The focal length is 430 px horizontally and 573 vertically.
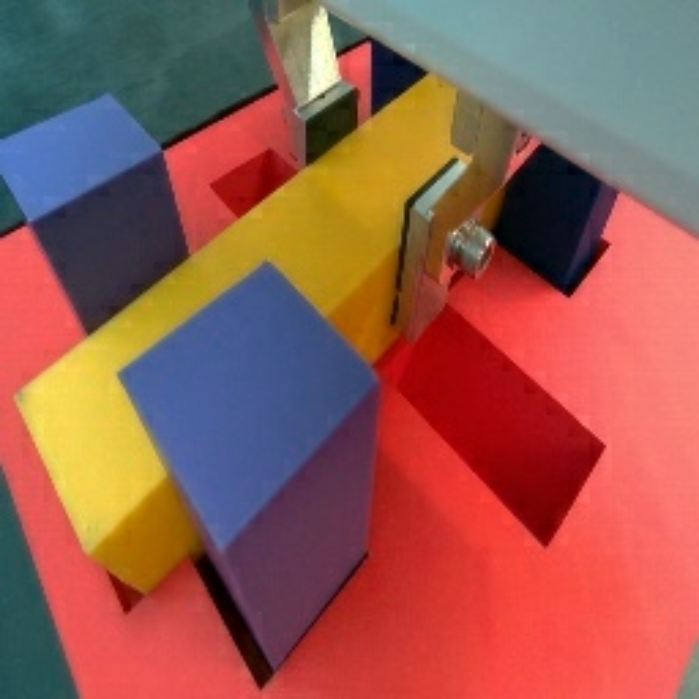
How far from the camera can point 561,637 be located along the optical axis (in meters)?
0.10

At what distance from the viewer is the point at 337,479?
70 mm

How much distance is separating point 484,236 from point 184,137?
0.26 meters

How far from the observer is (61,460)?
3.43 inches

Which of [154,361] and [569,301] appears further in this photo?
[569,301]

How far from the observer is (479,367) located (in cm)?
15.2

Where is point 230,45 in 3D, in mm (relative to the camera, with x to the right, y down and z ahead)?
(-82, -170, 313)

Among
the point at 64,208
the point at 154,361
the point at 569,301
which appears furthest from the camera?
the point at 569,301

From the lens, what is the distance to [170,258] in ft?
0.38

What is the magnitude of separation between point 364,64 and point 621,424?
0.630 feet

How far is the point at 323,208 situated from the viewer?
0.12 metres

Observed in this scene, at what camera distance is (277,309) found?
2.91 inches

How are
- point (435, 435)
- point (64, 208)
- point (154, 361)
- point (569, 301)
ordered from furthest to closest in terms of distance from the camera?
point (569, 301) > point (435, 435) > point (64, 208) > point (154, 361)

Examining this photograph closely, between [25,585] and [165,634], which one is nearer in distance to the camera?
[165,634]

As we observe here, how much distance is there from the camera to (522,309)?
0.15m

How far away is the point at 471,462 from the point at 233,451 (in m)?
0.14

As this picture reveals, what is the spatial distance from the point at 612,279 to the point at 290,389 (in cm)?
14.5

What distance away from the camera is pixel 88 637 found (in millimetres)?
100

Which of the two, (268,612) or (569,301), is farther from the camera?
(569,301)

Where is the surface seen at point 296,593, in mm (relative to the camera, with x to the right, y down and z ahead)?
(-9, 35, 82)

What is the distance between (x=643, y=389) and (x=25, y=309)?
21.1 cm

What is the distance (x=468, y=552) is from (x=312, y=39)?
0.12 metres

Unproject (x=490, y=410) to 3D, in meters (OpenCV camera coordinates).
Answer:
(0.055, 0.016, 0.157)
